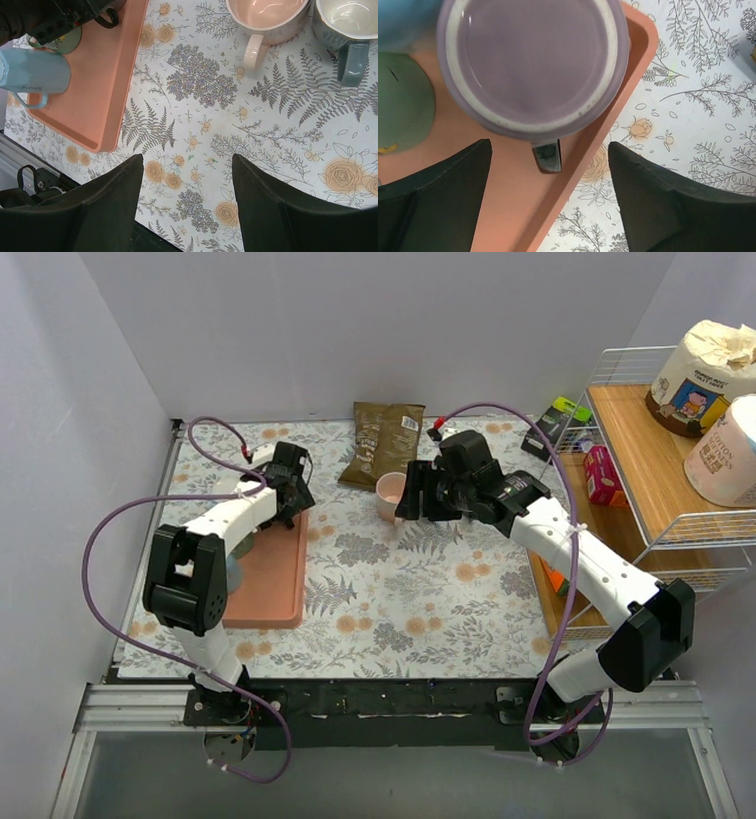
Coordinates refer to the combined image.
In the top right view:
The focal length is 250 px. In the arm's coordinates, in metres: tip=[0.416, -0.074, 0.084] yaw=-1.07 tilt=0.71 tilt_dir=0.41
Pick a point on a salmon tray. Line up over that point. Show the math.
Salmon tray: at (512, 215)
Spot straight below the gripper: (549, 147)
Gap right in the picture: about -0.028 m
Gap up in the picture: about -0.078 m
Picture right, in the arm's axes = (cos(yaw), sin(yaw)) = (cos(-1.07), sin(-1.07)) = (0.480, -0.877)
Picture up, in the arm's axes = (-sin(yaw), cos(yaw)) = (0.877, 0.480)
Move = gap right * picture right + gap up * picture up = -0.028 * (0.480, -0.877) + (-0.078) * (0.877, 0.480) = (-0.082, -0.013) m
New position = tip + move = (0.416, -0.074) + (-0.082, -0.013) = (0.334, -0.087) m
Length of the move = sqrt((-0.082)^2 + (-0.013)^2) = 0.083 m
Lined up before the move (within 0.02 m)? 0.083 >= 0.02, so no
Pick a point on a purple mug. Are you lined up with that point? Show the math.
Purple mug: at (534, 46)
Spot straight below the gripper: (549, 147)
Gap right in the picture: about -0.009 m
Gap up in the picture: about 0.054 m
Picture right, in the arm's axes = (cos(yaw), sin(yaw)) = (cos(-1.07), sin(-1.07)) = (0.480, -0.877)
Picture up, in the arm's axes = (-sin(yaw), cos(yaw)) = (0.877, 0.480)
Move = gap right * picture right + gap up * picture up = -0.009 * (0.480, -0.877) + 0.054 * (0.877, 0.480) = (0.043, 0.034) m
New position = tip + move = (0.416, -0.074) + (0.043, 0.034) = (0.459, -0.040) m
Length of the move = sqrt(0.043^2 + 0.034^2) = 0.055 m
Lined up (within 0.02 m)? 0.055 >= 0.02, so no
